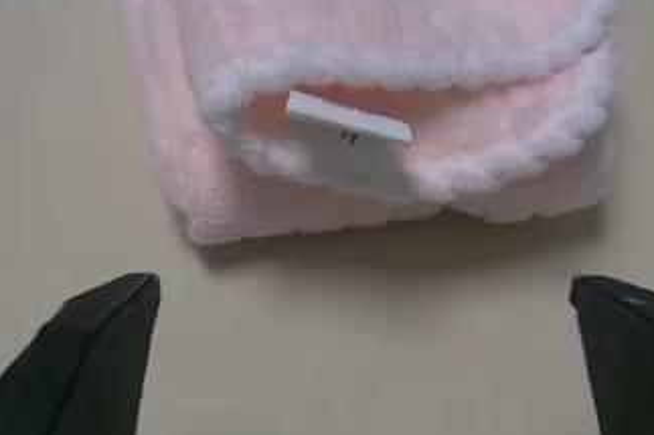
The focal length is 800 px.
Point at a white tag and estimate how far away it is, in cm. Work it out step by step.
Position in the image: (304, 106)
Edge pixels: (288, 103), (411, 138)
Size in pixels = √((411 − 288)² + (138 − 103)²) = 128 px
Real size ≈ 2.6 cm
Depth = focal length × real size / size in pixels = 800 × 2.6 / 128 = 16.2 cm
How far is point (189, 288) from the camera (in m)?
0.184
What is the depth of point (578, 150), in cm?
17.7
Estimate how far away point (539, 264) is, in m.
0.197
